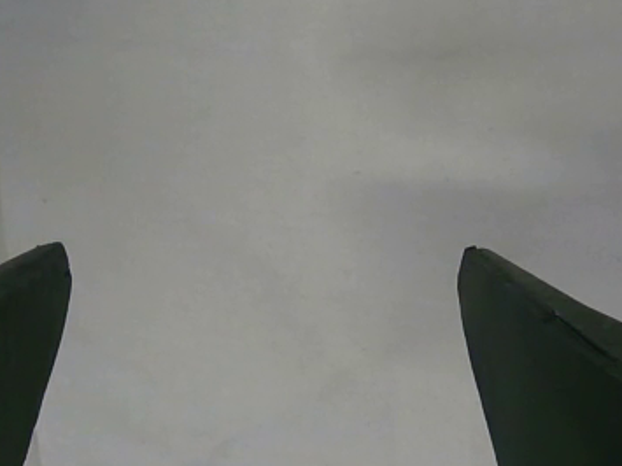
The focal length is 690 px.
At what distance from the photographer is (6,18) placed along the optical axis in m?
0.260

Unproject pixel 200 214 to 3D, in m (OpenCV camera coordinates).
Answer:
(-0.042, -0.007, 0.258)

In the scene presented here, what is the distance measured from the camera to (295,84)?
0.229 m

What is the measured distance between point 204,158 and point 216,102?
0.071 feet

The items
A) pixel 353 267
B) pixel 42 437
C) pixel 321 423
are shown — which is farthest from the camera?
pixel 42 437

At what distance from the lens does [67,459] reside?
328 millimetres

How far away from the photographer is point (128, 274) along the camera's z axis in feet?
0.916

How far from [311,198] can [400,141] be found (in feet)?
0.125

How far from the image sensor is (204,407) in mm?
288

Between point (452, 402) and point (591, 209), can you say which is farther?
point (452, 402)

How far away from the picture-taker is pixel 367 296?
245mm

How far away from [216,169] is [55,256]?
0.370 feet

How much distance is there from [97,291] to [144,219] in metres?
0.043

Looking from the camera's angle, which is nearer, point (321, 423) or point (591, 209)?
point (591, 209)

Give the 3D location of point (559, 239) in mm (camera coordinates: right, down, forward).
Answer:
(76, 2, 215)

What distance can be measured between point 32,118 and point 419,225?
0.160m

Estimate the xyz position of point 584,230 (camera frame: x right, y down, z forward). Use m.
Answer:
(0.083, -0.001, 0.212)

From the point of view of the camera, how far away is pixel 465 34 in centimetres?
20.5

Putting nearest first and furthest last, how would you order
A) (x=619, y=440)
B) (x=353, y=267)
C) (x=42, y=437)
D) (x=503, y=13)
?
(x=619, y=440) < (x=503, y=13) < (x=353, y=267) < (x=42, y=437)

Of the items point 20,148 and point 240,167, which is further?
point 20,148

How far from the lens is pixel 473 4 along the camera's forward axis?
201 mm

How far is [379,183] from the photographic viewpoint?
23.0cm

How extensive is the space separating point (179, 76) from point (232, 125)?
2.6 centimetres
